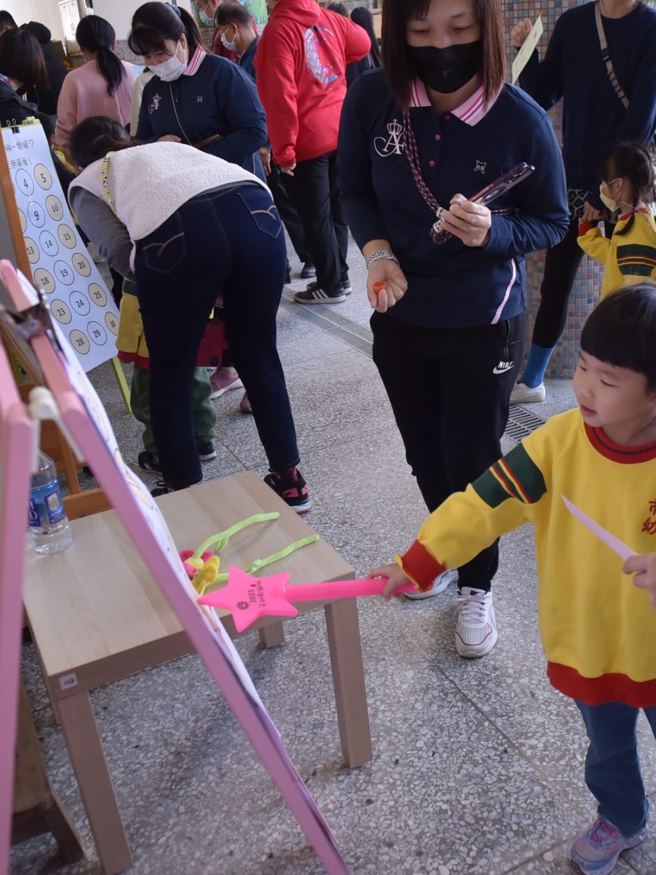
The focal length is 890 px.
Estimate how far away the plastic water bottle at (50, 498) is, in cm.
191.2
